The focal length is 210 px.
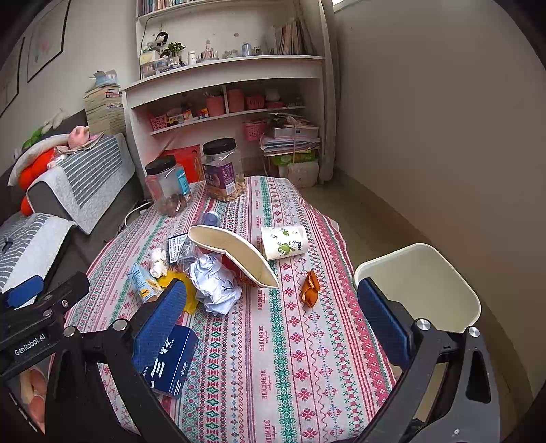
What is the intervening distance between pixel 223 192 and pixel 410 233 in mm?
733

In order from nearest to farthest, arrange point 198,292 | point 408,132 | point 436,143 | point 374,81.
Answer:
point 198,292 < point 436,143 < point 408,132 < point 374,81

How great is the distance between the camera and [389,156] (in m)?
0.78

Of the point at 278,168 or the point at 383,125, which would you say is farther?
the point at 278,168

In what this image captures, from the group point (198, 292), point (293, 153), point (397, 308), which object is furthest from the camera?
point (293, 153)

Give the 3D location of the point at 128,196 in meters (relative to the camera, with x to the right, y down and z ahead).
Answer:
(-0.905, -0.162, 1.086)

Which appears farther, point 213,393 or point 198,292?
point 198,292

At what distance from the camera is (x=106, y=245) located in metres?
0.48

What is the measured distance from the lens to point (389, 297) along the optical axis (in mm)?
466

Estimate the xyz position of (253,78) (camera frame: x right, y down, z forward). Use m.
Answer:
(-0.094, -0.692, 0.835)

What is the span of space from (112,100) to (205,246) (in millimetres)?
1282

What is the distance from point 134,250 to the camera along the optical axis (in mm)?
459

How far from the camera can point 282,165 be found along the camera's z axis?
44.82 inches

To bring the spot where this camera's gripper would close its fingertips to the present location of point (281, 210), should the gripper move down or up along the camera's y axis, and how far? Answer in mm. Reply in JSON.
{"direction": "up", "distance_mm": 67}

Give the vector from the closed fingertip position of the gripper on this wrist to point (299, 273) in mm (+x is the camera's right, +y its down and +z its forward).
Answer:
(46, 57, 244)

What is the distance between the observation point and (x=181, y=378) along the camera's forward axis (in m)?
0.20

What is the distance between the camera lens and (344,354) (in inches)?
9.34

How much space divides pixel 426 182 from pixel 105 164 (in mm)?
1462

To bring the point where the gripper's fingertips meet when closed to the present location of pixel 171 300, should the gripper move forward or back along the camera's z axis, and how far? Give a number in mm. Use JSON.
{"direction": "back", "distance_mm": 39}

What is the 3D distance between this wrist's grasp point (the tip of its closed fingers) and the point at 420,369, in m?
0.10

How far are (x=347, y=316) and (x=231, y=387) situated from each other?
0.20 meters

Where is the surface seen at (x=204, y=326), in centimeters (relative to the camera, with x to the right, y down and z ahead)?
(-10.8, 16.5, 29.2)

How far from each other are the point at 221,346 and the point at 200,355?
36 mm

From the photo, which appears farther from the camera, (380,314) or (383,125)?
(383,125)

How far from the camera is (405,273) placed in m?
0.42

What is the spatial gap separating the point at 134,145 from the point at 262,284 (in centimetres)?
140.0

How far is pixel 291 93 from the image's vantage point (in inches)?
45.62
